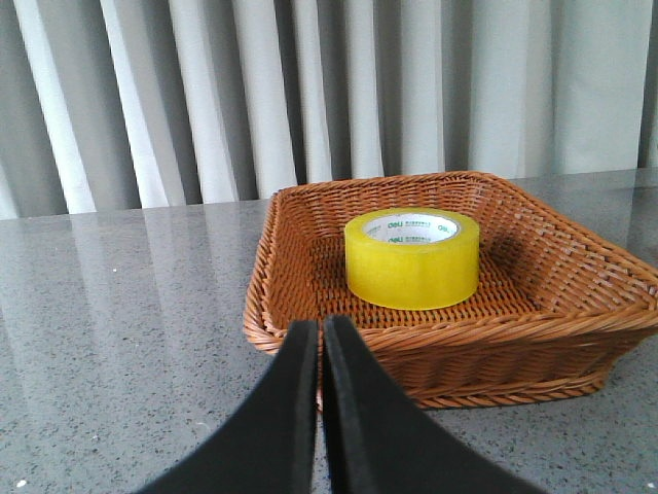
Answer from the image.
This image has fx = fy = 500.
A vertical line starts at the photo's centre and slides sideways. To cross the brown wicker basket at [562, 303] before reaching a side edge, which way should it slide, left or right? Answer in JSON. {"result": "right"}
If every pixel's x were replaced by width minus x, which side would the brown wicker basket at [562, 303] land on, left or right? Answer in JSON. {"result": "left"}
